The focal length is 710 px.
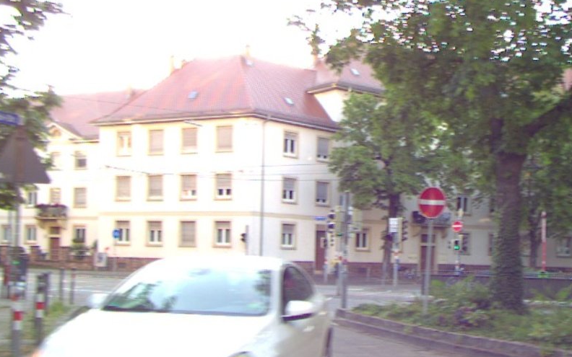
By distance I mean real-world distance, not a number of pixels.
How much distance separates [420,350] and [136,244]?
133 ft

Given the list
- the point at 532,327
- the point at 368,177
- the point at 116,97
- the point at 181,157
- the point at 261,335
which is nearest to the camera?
the point at 261,335

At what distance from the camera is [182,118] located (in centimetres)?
4894

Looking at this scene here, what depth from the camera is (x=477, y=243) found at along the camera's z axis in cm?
5633

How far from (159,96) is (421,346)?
42050 millimetres

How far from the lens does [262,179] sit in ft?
155

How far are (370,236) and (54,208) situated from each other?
2651cm

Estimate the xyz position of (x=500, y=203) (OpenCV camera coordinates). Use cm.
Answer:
(437, 49, 1426)

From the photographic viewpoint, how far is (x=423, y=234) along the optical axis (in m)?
56.1

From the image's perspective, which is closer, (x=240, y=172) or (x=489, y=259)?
(x=489, y=259)

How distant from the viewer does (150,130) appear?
165ft

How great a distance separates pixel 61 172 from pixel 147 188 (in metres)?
14.5

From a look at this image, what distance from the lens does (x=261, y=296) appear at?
6.89 meters

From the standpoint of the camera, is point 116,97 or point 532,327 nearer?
point 532,327

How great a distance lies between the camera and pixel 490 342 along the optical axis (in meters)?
11.0

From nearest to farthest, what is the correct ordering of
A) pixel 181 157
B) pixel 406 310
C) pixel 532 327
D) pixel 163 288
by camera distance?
pixel 163 288
pixel 532 327
pixel 406 310
pixel 181 157

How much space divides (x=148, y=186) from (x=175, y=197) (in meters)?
2.40

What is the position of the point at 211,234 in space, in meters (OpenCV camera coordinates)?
(-4.86, 3.62, 47.17)

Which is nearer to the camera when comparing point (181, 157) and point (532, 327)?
point (532, 327)

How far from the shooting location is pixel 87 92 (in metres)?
65.9

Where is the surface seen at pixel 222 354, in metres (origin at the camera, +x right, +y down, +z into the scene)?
(-0.45, 1.19, 4.93)

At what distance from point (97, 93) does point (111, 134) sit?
1510 cm

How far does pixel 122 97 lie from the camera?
172 ft
